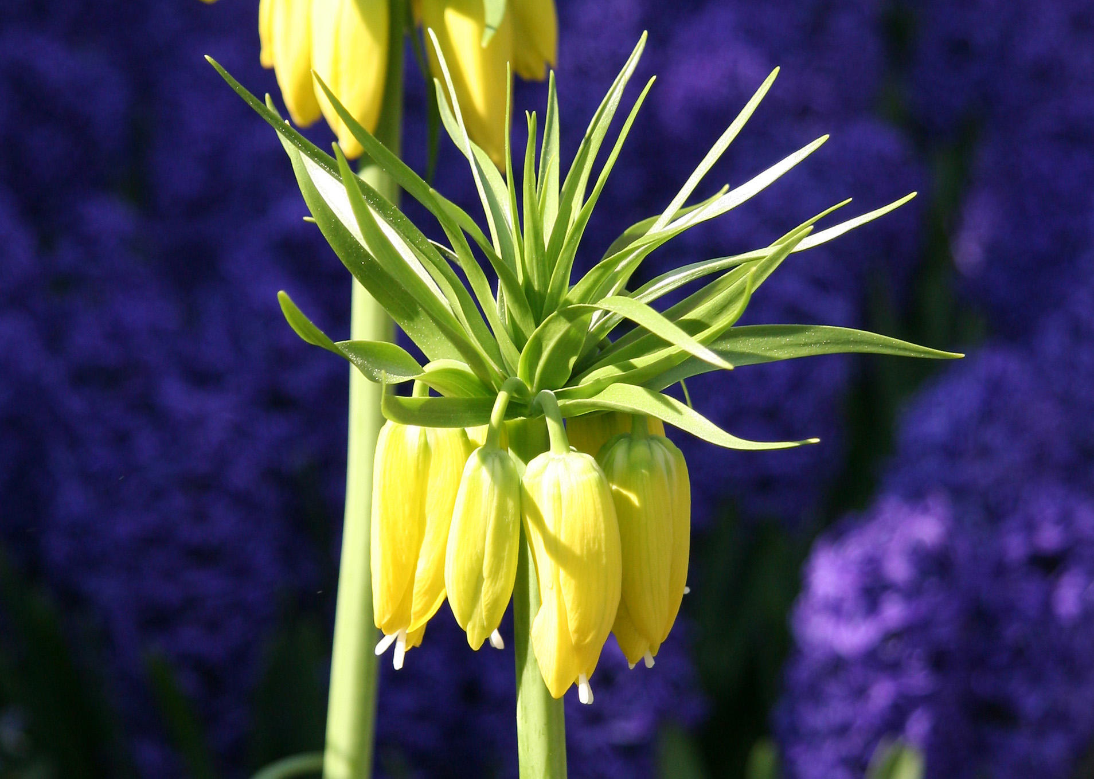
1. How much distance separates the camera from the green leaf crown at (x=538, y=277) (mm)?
384
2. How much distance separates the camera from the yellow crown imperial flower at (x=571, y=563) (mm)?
354
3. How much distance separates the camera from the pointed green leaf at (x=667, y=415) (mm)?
346
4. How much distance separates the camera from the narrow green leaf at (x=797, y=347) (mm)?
360
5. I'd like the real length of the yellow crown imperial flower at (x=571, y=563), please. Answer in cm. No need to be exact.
6
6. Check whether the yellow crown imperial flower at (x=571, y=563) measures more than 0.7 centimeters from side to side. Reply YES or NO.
YES
